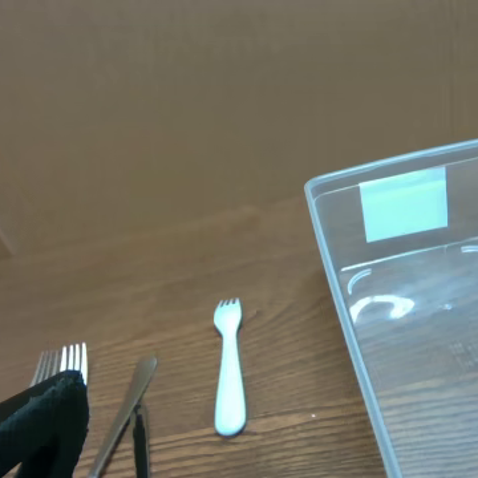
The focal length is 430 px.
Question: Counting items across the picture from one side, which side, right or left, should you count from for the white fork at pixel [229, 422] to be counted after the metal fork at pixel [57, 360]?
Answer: Left

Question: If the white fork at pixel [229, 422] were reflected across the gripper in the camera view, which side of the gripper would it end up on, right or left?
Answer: Right

